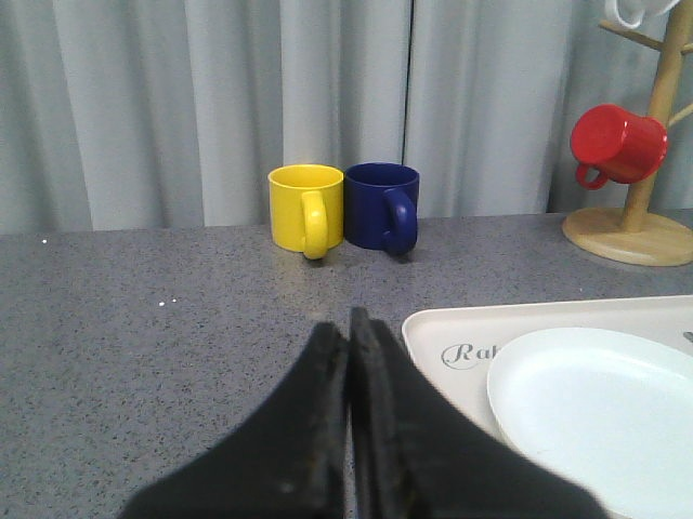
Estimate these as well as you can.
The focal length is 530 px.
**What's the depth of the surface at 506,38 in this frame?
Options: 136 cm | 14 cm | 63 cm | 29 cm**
63 cm

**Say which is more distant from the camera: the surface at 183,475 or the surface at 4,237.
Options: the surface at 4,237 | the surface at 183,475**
the surface at 4,237

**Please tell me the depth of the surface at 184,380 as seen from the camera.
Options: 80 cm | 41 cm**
41 cm

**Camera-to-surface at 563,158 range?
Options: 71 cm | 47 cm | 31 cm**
71 cm

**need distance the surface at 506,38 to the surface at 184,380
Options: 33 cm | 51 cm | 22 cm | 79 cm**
51 cm

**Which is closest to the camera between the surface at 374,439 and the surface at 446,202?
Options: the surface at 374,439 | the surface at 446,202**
the surface at 374,439

